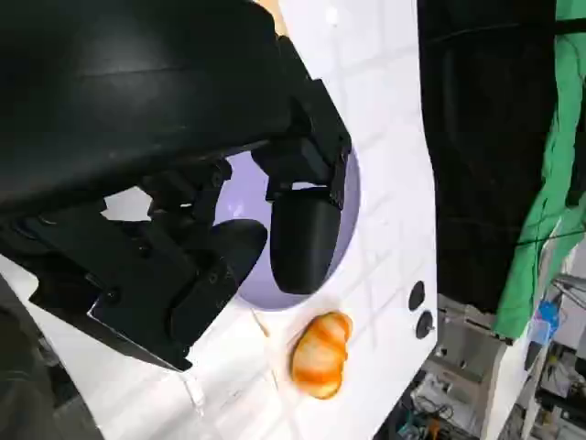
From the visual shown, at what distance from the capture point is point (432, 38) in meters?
0.804

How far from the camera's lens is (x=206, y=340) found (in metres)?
0.323

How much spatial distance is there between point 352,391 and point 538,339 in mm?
958

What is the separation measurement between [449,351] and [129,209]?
2.190 metres

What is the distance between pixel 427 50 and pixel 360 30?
0.517 metres

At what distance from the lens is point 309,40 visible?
345mm

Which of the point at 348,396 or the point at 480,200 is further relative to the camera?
the point at 480,200

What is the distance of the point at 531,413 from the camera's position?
6.761ft

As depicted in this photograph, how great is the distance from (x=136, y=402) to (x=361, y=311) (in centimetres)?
31.0

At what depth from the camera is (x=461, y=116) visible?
2.694 feet

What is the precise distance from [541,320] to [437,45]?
0.902m

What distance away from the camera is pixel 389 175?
0.495 m

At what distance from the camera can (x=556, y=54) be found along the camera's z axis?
67.3 cm

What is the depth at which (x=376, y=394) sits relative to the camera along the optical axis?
589 mm

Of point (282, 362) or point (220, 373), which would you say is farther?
point (282, 362)

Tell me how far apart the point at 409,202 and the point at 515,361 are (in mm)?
850

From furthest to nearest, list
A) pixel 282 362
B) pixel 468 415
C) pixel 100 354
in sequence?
pixel 468 415 > pixel 282 362 > pixel 100 354

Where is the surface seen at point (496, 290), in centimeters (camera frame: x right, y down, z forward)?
(50.6, 17.5, 91.1)

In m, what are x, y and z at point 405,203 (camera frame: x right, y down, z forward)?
(0.160, -0.026, 0.540)

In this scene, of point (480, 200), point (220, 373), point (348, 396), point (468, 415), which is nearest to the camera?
point (220, 373)

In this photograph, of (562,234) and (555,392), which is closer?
(562,234)

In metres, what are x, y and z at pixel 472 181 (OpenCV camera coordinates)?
(0.417, -0.097, 0.859)

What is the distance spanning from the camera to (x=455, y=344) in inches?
79.31
